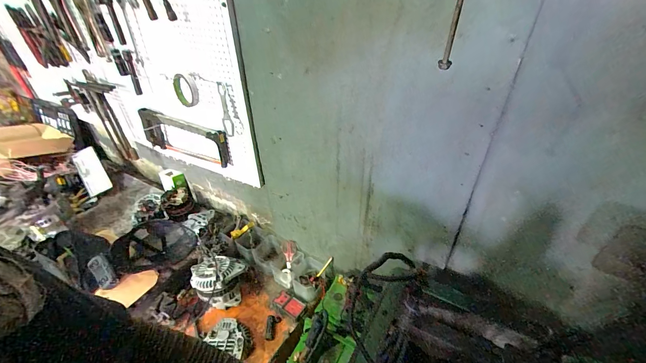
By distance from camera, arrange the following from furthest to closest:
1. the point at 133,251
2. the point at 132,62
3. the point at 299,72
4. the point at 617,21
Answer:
1. the point at 133,251
2. the point at 132,62
3. the point at 299,72
4. the point at 617,21

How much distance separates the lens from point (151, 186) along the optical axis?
1.42 metres

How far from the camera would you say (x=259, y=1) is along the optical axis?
612 millimetres

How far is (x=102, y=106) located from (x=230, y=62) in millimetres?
745

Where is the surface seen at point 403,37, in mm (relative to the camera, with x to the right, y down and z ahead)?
(141, -253, 517)

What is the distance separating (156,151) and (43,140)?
762 mm

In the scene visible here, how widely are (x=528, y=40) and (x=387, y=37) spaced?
21.6cm

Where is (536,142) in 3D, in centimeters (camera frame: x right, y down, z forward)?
(37.1, -6.8, 51.1)

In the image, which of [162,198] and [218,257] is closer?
[218,257]

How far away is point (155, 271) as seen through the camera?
947 millimetres

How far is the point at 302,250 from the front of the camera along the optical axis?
3.390ft

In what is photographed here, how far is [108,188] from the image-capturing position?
137.3cm

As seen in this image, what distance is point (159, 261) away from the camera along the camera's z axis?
1.03 m

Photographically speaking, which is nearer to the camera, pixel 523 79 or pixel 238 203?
pixel 523 79

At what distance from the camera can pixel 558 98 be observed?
1.516 feet

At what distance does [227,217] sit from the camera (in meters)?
1.27

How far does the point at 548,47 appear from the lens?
426mm

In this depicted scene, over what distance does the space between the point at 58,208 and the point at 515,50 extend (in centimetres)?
142.6

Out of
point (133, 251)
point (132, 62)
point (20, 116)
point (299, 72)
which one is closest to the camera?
point (299, 72)

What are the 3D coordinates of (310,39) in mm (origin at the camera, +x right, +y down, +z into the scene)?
(-27, -296, 614)

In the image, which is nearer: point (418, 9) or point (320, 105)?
point (418, 9)

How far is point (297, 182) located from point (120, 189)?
105.5 cm

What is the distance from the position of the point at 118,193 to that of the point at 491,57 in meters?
1.56
